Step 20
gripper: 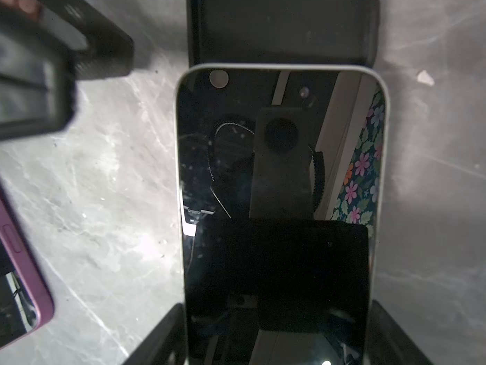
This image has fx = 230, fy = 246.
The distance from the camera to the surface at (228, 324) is 85mm.
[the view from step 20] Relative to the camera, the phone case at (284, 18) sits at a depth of 91mm.
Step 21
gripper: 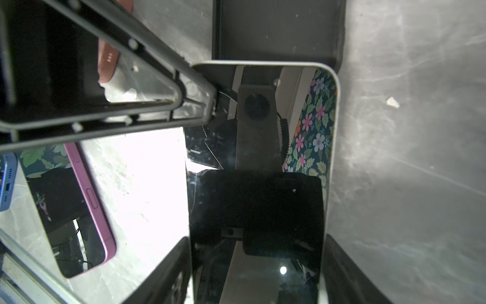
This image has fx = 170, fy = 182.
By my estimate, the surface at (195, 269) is 69mm from the camera.
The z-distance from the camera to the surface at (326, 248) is 77mm.
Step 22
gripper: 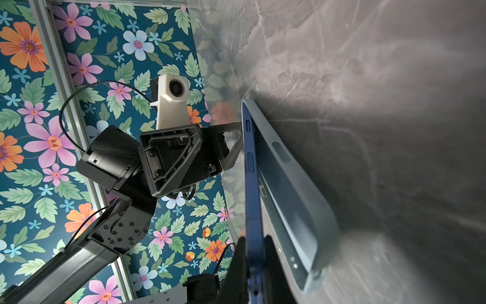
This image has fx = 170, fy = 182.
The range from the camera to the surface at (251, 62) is 166mm.
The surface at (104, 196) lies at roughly 562mm from the camera.
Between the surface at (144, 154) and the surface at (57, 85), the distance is 554mm.
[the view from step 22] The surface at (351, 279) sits 98mm from the camera.
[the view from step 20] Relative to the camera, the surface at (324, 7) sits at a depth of 86mm.
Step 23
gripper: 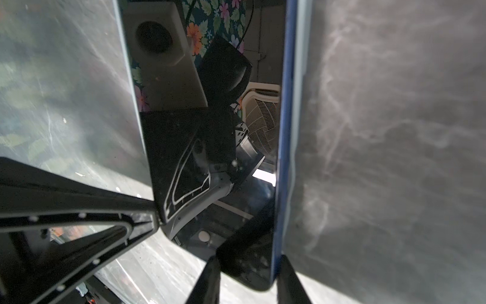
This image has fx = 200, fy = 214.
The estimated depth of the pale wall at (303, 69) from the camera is 64mm.
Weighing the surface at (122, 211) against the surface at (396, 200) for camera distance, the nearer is the surface at (396, 200).
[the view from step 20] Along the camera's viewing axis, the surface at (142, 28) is 118mm out.
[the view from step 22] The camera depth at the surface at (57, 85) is 478mm.
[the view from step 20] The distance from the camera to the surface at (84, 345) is 154mm.
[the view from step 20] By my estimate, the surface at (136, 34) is 119mm from the camera.
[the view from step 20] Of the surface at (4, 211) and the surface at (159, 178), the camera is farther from the surface at (4, 211).
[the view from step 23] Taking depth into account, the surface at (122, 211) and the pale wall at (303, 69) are 99mm apart.
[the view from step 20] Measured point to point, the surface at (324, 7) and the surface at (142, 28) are 85mm apart.
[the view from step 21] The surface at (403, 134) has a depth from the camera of 87mm.
